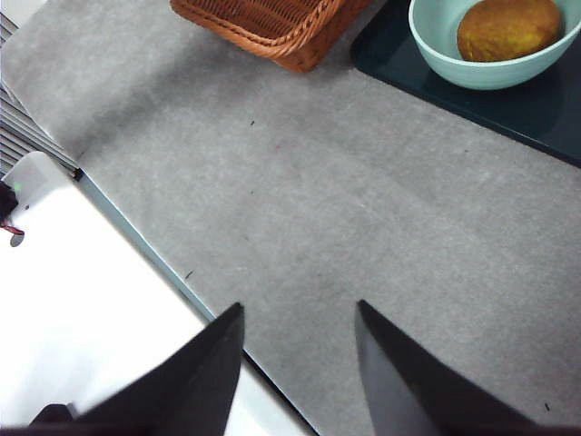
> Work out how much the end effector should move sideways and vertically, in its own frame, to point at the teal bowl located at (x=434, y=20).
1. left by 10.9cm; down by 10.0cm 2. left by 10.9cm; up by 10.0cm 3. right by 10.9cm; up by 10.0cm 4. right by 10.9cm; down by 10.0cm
3. right by 10.9cm; up by 10.0cm
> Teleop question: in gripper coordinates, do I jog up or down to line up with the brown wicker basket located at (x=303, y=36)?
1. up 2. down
1. up
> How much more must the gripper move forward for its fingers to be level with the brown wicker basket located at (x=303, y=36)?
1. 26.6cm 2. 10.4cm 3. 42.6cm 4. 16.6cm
1. 26.6cm
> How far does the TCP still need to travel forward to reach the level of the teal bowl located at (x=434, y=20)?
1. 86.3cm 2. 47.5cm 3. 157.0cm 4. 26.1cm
4. 26.1cm
